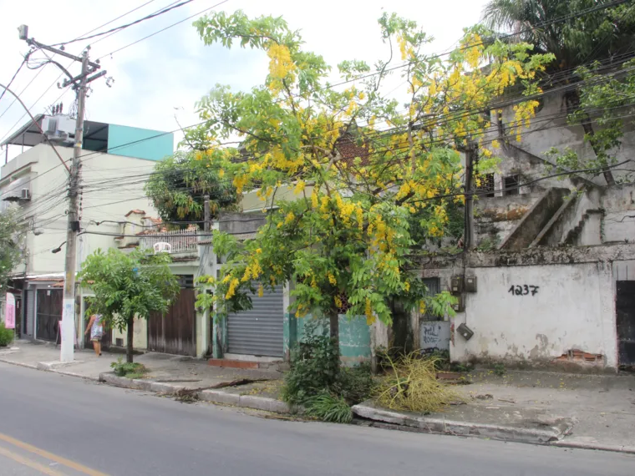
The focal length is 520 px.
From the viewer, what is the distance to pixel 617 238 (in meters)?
16.4

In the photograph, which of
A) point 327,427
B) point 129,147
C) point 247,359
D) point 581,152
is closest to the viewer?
point 327,427

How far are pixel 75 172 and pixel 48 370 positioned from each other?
6186 mm

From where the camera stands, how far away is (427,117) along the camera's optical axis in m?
11.1

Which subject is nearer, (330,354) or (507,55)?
(330,354)

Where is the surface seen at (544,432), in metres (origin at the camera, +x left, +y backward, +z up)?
(-3.05, -7.14, -2.63)

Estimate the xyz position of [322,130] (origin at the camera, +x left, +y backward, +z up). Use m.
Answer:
(-0.08, -9.82, 2.01)

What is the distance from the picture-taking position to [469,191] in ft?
38.3

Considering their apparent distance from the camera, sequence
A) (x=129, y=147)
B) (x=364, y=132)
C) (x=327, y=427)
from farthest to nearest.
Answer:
(x=129, y=147) → (x=364, y=132) → (x=327, y=427)

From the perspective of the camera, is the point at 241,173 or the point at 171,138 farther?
the point at 171,138

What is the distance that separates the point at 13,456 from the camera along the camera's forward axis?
6.25 meters

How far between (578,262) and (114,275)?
35.9 ft

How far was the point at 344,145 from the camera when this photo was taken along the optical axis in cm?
1323

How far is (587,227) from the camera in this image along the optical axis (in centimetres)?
1593

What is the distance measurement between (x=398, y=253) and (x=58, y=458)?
18.6ft

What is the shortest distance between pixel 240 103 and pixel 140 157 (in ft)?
88.4

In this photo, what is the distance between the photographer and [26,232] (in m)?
25.7

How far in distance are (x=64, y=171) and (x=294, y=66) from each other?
2368 cm

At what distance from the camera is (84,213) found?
91.3 feet

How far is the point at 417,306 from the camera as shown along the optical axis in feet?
30.6

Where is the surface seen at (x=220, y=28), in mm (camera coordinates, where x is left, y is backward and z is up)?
(1612, -8725, 3493)

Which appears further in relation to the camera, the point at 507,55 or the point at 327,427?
the point at 507,55

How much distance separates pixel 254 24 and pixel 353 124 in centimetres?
302
